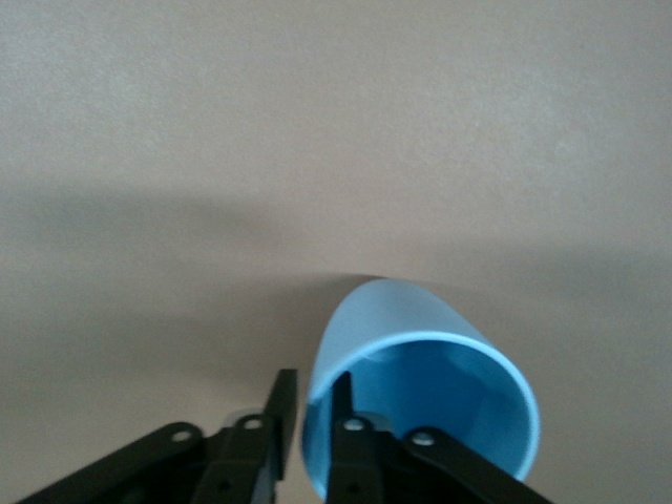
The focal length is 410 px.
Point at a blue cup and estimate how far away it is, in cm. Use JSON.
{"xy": [425, 370], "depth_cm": 20.7}
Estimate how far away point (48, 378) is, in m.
0.23
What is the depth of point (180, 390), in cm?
23.1
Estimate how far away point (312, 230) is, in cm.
21.2
